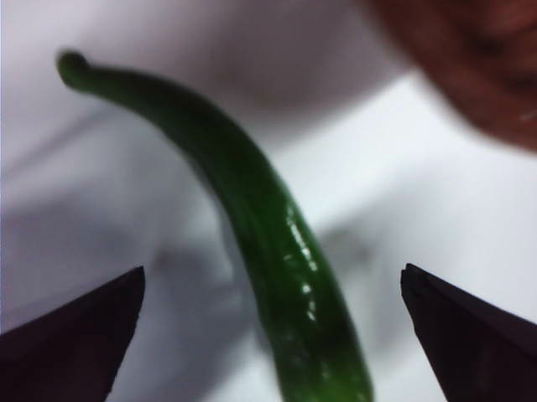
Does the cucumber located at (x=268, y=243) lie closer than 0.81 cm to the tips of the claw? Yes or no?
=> No
